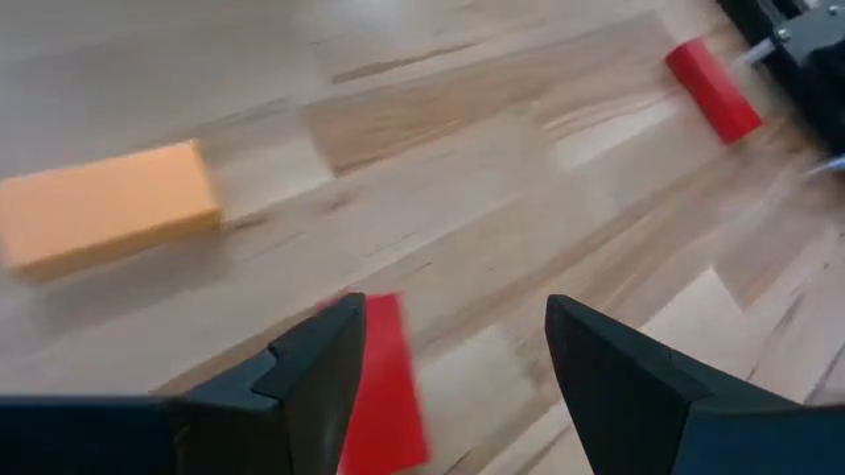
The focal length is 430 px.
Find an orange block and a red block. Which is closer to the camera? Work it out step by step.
Orange block: at (86, 213), depth: about 13.3 cm
Red block: at (696, 67), depth: about 28.6 cm
Compare the depths: 13.3 < 28.6
Closer: orange block
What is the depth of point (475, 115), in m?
0.221
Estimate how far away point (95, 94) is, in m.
0.159
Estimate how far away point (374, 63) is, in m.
0.210
